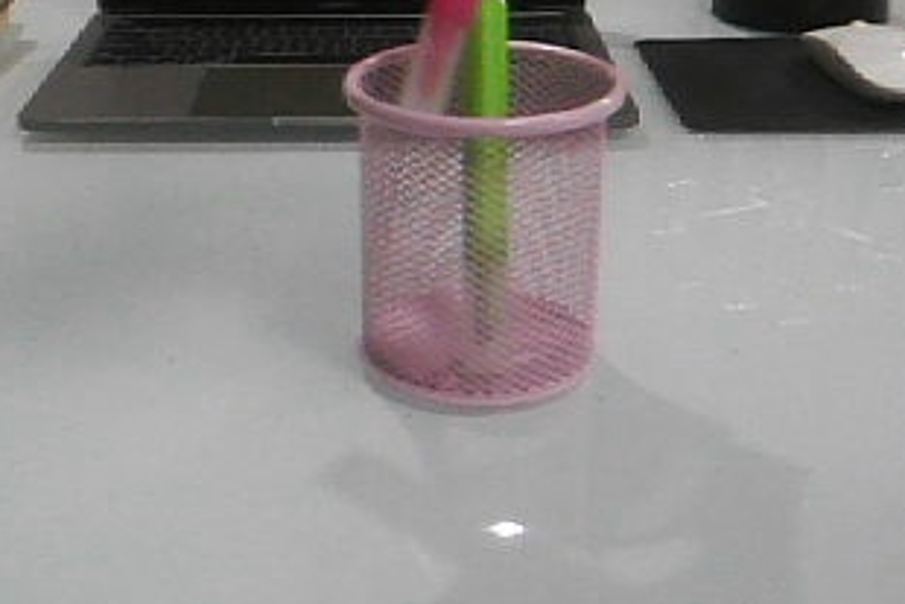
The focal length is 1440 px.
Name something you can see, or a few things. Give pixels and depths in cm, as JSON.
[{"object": "white computer mouse", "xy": [897, 62], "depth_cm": 73.1}, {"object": "black mouse pad", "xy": [839, 77], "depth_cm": 74.1}]
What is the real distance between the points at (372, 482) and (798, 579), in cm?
12.5
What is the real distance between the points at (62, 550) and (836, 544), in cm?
21.5
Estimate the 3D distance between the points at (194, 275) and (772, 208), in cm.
25.1
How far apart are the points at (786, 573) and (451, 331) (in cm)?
12.5
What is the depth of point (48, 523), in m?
0.411
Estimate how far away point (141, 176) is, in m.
0.663
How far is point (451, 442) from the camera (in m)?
0.452
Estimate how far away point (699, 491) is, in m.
0.422
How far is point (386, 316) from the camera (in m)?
0.467
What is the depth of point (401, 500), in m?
0.421
